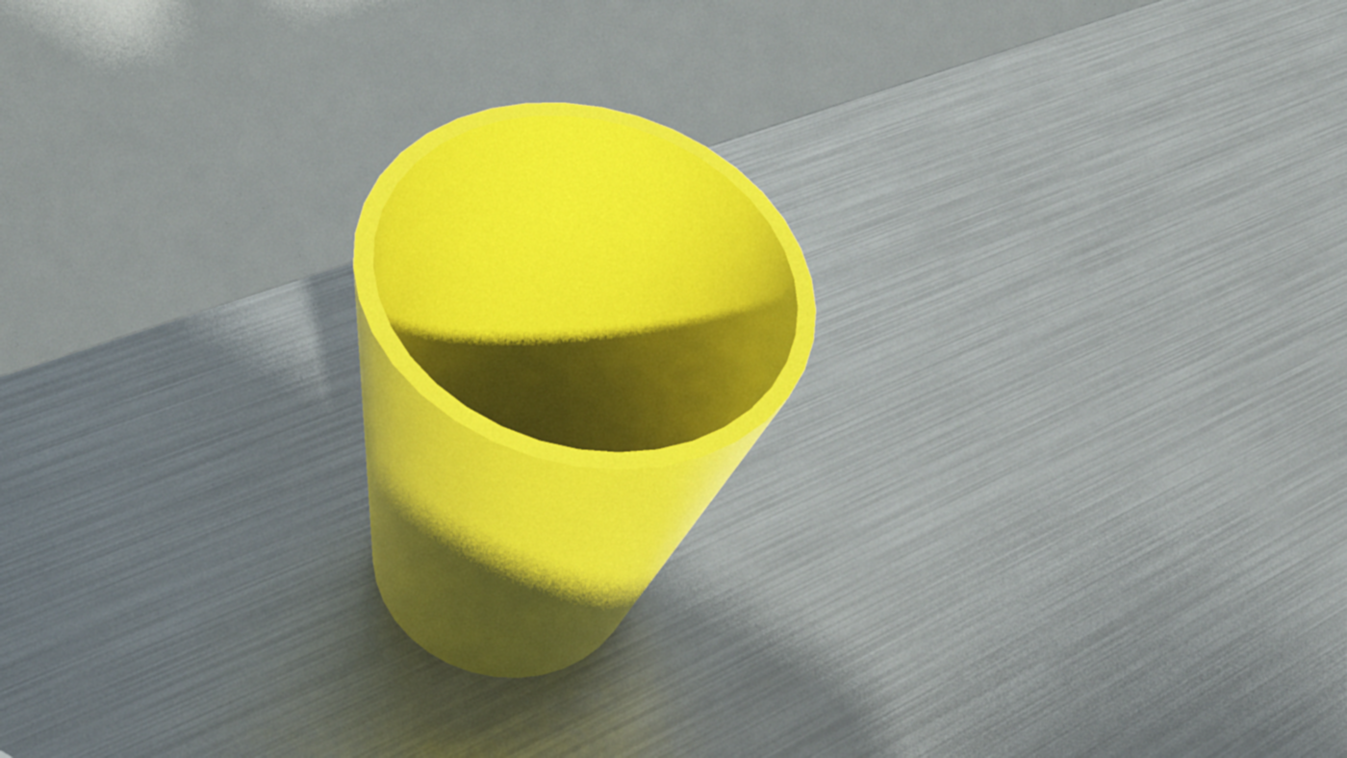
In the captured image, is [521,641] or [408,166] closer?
[408,166]

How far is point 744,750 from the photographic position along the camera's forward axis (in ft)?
1.11

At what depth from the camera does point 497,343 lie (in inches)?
13.23

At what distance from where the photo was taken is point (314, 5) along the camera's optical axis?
1.49m

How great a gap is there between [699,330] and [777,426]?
0.07 metres

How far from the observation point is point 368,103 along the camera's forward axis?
144.0 centimetres

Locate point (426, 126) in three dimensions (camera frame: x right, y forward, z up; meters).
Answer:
(-0.202, 1.440, 0.207)

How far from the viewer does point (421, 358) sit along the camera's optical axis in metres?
0.32

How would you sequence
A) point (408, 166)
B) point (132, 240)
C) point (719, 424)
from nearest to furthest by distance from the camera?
point (408, 166), point (719, 424), point (132, 240)

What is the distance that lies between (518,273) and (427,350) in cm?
2.2

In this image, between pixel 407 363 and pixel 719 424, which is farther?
pixel 719 424

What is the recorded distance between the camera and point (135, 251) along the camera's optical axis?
129.9cm

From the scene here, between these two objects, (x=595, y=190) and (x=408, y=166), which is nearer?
(x=408, y=166)

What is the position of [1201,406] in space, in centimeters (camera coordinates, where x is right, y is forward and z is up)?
(12.6, 41.8, -0.7)

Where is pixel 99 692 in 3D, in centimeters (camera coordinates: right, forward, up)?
(-10.3, 31.5, -5.6)

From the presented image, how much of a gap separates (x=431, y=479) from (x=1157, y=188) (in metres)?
0.26

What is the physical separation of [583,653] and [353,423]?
6.9cm

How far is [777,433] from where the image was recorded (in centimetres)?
38.4

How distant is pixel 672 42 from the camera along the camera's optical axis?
61.70 inches

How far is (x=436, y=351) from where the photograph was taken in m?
0.33

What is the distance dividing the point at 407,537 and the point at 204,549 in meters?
0.06

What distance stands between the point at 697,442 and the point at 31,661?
0.445ft

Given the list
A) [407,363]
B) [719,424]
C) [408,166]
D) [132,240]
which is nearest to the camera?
[407,363]
